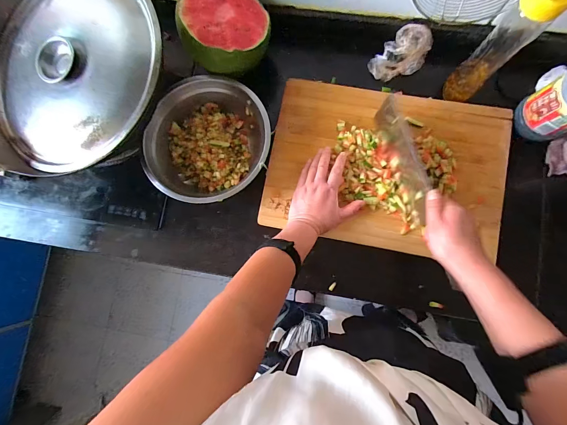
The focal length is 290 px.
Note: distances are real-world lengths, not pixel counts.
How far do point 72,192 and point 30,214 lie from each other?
10.0cm

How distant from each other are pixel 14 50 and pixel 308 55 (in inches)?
19.84

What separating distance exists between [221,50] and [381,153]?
32.2 centimetres

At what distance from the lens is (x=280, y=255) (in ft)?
1.263

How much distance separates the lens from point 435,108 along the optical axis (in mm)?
555

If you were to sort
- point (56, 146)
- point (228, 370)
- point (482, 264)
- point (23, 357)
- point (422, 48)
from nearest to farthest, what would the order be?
point (228, 370) → point (482, 264) → point (56, 146) → point (422, 48) → point (23, 357)

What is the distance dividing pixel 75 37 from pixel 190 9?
0.180 meters

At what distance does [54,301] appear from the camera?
3.785 feet

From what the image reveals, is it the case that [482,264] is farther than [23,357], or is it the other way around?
[23,357]

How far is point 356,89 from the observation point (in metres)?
0.555

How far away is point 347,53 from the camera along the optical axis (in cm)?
58.6

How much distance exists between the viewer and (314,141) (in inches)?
21.95

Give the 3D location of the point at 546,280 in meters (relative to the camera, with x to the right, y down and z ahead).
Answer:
(0.569, 0.146, 0.622)

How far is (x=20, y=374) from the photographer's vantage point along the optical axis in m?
1.064

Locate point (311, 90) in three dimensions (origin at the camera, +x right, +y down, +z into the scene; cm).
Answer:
(5.5, -23.7, 55.8)

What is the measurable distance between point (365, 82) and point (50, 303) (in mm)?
1438

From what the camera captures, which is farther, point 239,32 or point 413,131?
point 413,131

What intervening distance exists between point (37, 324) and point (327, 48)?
135.0cm

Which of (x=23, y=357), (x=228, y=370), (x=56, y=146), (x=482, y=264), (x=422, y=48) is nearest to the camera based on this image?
(x=228, y=370)

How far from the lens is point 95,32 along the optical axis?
44.9 cm

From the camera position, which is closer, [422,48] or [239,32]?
[239,32]

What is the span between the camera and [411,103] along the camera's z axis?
558mm

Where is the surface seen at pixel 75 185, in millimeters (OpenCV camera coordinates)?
(-398, -51, 552)
